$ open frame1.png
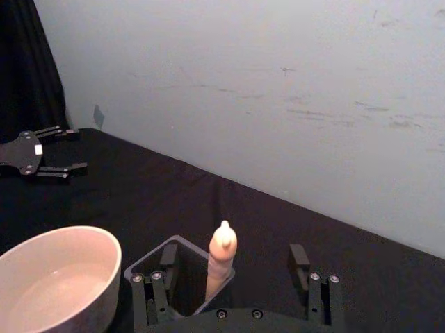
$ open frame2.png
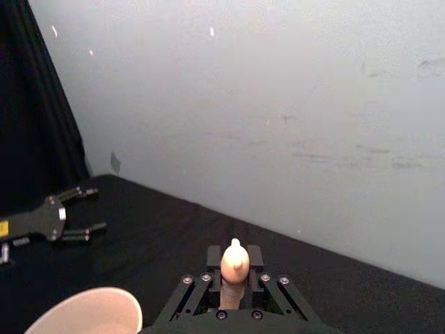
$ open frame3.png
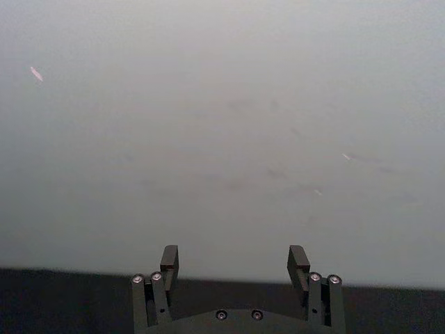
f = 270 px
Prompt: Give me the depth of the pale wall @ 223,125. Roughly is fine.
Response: 15 in

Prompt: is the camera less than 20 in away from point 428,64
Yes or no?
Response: yes

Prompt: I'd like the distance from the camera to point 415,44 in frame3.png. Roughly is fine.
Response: 12 in

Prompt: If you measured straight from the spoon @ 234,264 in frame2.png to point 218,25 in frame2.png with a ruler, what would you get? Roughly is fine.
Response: 16 in

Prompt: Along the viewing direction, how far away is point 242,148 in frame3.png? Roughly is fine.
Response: 15 in

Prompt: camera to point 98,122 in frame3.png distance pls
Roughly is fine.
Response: 16 in

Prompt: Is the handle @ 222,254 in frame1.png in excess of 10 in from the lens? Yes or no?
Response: no

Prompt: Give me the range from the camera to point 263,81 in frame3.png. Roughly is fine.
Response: 14 in

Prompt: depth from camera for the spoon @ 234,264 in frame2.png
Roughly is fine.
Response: 5 in

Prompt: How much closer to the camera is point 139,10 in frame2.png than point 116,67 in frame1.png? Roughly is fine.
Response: 5 in

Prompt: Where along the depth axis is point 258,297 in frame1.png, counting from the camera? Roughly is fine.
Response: 12 in

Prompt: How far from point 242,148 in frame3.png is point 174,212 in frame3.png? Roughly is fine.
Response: 6 in

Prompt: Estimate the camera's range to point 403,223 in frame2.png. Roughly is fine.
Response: 14 in

